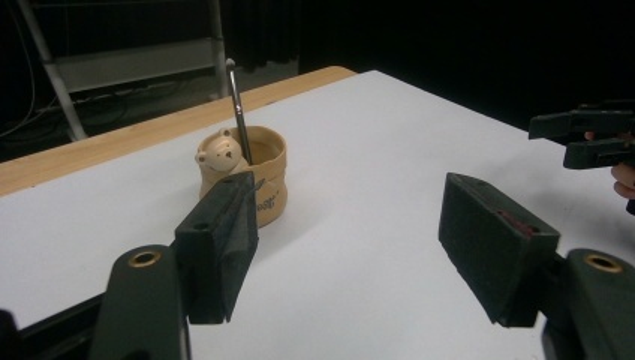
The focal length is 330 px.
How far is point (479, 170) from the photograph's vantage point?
43.4 cm

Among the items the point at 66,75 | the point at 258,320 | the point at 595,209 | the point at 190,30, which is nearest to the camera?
the point at 258,320

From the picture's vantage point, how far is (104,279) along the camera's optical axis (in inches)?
10.23

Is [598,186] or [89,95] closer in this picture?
[598,186]

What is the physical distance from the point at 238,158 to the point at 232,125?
0.724 ft

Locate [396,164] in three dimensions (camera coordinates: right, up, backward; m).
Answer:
(0.105, 0.020, -0.427)

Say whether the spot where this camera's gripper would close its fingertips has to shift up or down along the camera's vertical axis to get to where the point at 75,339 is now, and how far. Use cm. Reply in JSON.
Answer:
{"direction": "down", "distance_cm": 2.1}

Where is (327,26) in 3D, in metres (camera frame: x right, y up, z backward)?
(0.044, 0.619, -1.306)

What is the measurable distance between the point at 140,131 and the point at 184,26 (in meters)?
1.446

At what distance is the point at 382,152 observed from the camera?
0.445 meters

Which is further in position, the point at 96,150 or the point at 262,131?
the point at 96,150

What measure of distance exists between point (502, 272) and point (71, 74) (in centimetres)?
173.9

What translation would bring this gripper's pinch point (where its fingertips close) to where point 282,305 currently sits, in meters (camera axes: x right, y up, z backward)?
(-0.038, -0.093, -0.146)

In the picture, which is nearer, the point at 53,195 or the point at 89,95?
the point at 53,195

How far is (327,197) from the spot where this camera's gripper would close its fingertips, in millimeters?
251

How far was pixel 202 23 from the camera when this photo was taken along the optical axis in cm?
171.3

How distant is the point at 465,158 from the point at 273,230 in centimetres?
29.5

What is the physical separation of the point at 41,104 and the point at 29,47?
47.0 cm

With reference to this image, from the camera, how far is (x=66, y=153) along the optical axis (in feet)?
1.340

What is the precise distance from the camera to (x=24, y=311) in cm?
23.5

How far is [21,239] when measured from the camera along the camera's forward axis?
282 mm

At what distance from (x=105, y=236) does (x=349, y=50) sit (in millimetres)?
1016

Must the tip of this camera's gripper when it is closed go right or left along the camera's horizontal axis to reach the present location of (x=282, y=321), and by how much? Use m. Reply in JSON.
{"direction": "left", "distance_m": 0.037}

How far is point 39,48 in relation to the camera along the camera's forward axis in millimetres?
1204

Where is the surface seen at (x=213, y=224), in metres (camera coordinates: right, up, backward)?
(-0.019, -0.008, -0.060)

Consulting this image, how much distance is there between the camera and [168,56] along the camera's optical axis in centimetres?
158.5

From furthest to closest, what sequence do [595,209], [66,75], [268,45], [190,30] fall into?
[268,45] → [190,30] → [66,75] → [595,209]
